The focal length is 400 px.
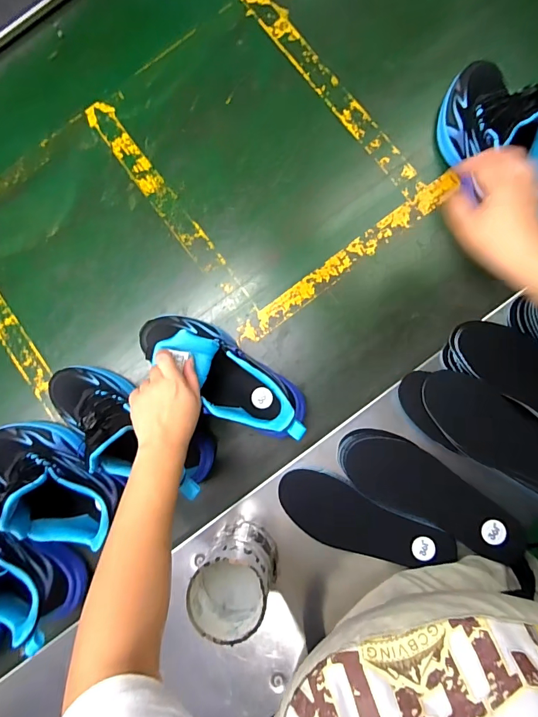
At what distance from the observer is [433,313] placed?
1.797 feet

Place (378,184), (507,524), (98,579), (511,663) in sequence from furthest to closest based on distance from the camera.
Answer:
(378,184) > (507,524) > (98,579) > (511,663)

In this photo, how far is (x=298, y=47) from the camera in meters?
0.597

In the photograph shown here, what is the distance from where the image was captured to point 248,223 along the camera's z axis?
57.1 centimetres

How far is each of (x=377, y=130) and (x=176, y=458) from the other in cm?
53.0

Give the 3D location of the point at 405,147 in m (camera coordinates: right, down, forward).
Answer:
(0.200, -0.309, 0.581)

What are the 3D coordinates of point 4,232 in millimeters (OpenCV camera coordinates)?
(-402, -192, 601)

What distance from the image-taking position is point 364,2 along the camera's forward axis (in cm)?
60.8

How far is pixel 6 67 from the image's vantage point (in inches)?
24.56

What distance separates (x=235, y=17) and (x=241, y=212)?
0.310m

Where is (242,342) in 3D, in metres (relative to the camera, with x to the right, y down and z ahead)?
(-0.037, -0.023, 0.561)

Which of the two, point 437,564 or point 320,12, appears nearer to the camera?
point 437,564

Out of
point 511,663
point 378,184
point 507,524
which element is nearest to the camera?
point 511,663

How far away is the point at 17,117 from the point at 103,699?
30.23 inches

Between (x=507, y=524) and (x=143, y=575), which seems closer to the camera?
(x=143, y=575)

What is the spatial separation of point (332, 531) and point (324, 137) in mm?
544

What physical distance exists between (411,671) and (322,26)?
79.8 cm

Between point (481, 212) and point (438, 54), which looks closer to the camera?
point (481, 212)

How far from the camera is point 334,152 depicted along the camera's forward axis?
22.74 inches

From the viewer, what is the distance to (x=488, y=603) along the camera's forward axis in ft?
0.831

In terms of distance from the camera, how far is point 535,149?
48.6 cm

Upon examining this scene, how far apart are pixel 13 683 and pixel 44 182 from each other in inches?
29.10

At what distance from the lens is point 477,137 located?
49.0cm
